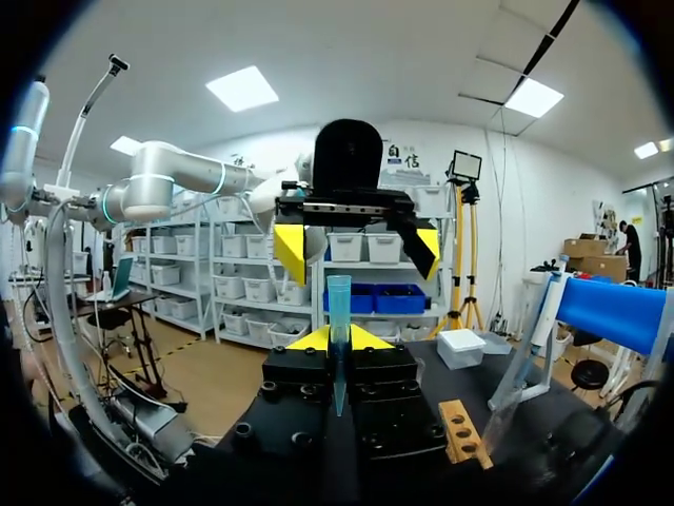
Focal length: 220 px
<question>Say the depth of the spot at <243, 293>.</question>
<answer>2.14 m, roughly.</answer>
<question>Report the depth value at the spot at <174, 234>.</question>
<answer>It's about 2.69 m away.</answer>
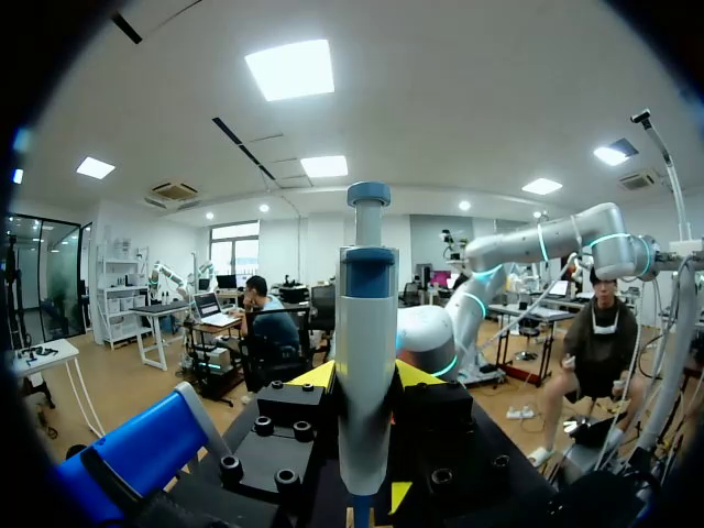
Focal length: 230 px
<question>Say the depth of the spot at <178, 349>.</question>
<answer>2.66 m, roughly.</answer>
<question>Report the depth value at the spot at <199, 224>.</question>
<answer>It's about 4.95 m away.</answer>
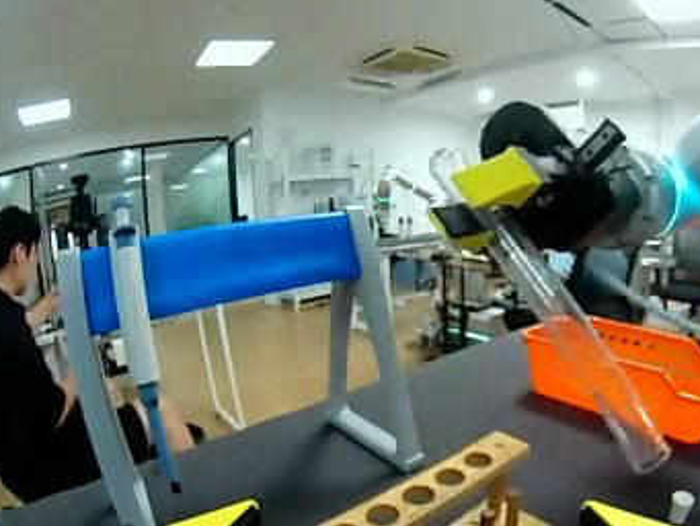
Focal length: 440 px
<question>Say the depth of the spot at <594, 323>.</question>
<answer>0.60 m, roughly.</answer>
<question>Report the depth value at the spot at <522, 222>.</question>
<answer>It's about 0.27 m away.</answer>
